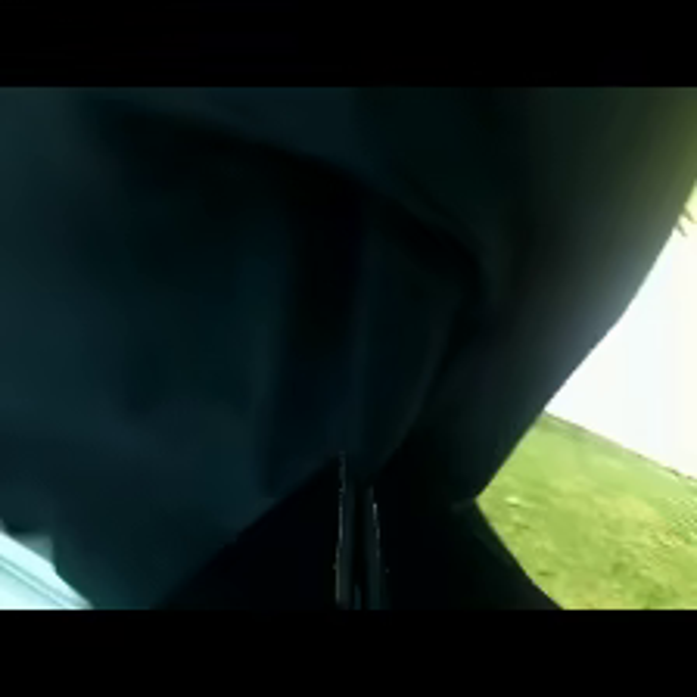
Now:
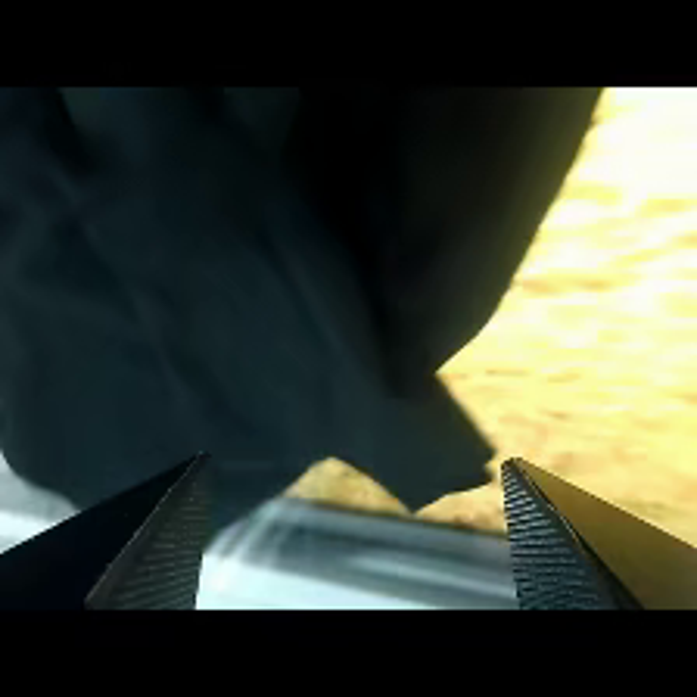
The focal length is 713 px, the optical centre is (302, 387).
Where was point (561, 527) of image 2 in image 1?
on the gripper
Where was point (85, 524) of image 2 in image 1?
on the gripper
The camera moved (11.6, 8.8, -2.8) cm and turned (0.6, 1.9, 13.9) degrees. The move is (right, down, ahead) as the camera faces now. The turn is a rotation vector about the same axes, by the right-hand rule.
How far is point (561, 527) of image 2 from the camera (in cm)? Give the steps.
Same point in image 1: it moves with the camera, so can't triangulate
Depth ≈ 14.8 cm
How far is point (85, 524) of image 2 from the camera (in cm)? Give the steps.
Same point in image 1: it moves with the camera, so can't triangulate
Depth ≈ 13.2 cm
